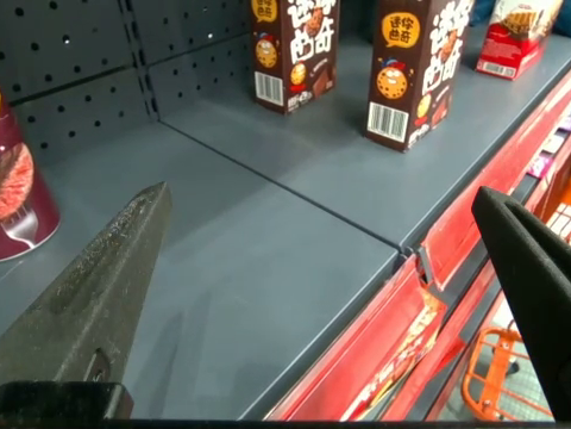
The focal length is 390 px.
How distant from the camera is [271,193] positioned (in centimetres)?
28.2

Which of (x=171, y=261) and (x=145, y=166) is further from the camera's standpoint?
(x=145, y=166)

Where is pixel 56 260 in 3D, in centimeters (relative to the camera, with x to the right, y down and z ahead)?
(-13.9, 2.8, 23.9)

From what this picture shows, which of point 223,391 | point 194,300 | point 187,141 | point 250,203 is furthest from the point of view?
point 187,141

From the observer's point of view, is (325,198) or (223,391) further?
(325,198)

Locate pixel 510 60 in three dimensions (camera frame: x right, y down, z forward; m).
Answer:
(0.257, -0.175, 0.440)

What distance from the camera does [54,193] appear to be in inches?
11.14

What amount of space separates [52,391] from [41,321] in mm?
17

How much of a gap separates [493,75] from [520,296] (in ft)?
1.431

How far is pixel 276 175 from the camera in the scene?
0.298 m

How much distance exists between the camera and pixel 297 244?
243mm

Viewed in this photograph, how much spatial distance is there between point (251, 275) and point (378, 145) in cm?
16.9

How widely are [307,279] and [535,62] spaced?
1.470 ft

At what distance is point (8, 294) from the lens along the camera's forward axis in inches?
8.63

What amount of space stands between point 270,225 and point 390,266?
0.263 feet

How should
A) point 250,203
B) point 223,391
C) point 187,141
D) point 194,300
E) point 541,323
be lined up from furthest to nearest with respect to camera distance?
point 187,141 > point 250,203 > point 194,300 > point 223,391 > point 541,323

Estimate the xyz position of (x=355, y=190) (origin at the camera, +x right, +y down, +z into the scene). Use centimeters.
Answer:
(5.1, -1.7, 28.3)

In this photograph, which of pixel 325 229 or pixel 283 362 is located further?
pixel 325 229

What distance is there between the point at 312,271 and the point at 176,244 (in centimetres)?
8.7

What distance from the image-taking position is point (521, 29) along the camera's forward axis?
0.440 metres

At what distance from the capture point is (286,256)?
0.235 meters

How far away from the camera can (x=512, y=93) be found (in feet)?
1.328

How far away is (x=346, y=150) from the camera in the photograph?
323 millimetres
